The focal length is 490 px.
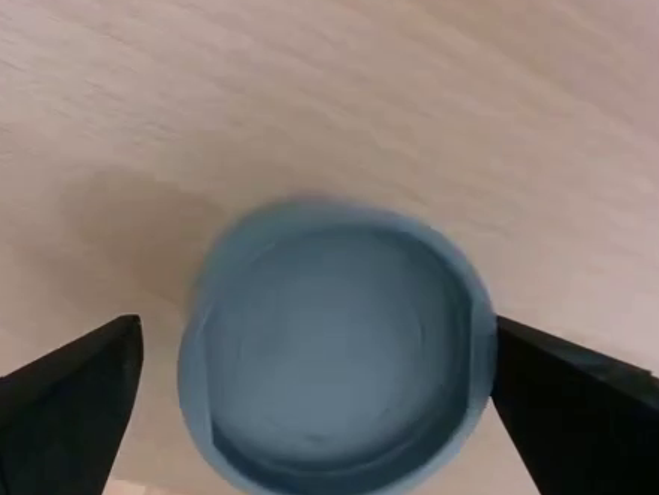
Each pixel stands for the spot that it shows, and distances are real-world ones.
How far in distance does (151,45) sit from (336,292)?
72mm

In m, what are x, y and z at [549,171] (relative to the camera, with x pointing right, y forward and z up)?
(0.059, 0.139, 0.021)

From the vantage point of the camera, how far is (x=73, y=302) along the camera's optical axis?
4.53 inches

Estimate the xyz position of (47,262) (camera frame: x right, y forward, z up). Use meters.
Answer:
(-0.070, 0.112, -0.004)

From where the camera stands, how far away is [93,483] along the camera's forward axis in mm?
79

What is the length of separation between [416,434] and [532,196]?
7.1 cm

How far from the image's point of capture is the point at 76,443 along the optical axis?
0.239 feet

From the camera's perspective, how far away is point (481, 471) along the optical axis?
0.505 ft

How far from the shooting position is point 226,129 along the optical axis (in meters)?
0.116

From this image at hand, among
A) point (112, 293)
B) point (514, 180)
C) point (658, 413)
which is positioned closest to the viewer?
point (658, 413)

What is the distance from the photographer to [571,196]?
0.142m

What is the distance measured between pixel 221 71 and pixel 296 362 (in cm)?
7.2

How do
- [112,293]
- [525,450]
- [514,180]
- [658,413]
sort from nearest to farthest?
[658,413] < [525,450] < [112,293] < [514,180]

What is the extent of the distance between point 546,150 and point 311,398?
0.297 ft

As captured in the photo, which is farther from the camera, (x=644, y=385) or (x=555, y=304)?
(x=555, y=304)

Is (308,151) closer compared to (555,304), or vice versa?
(308,151)

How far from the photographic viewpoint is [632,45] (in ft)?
0.451

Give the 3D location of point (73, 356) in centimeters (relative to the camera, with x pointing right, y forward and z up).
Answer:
(-4.4, 7.8, -1.9)

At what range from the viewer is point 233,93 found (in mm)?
115

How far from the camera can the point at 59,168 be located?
0.108 meters

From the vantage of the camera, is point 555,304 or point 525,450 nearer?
point 525,450

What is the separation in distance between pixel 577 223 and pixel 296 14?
0.313ft
